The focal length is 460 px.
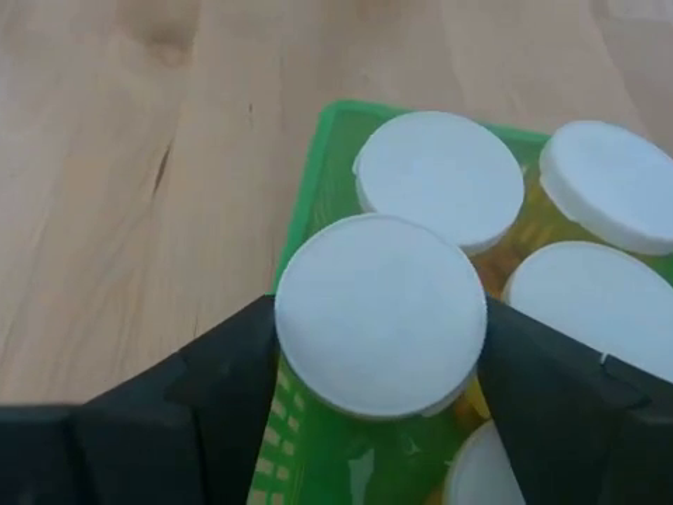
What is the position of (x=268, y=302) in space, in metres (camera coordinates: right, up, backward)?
(-0.015, -0.011, -0.103)

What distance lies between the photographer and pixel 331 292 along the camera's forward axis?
9.6 centimetres

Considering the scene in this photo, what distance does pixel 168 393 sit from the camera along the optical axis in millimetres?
63

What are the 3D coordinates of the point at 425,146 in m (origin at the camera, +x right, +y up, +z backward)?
(0.025, 0.030, -0.128)

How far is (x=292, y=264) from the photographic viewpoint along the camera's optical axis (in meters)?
0.099

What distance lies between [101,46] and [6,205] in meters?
0.103

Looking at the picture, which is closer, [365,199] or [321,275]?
[321,275]

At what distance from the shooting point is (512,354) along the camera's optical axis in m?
0.085

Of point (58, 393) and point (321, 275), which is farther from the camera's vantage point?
point (58, 393)

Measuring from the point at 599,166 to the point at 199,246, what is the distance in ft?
0.470

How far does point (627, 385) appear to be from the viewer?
66 millimetres

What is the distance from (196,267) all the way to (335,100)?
0.111m

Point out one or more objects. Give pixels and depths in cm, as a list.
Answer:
- white-capped pill bottle [380,314]: 9.4 cm

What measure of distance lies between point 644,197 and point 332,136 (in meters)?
0.090

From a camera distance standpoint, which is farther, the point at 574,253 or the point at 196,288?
the point at 196,288

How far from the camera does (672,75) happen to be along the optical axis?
254 millimetres

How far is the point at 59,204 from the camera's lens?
190 mm

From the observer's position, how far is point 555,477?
73 mm
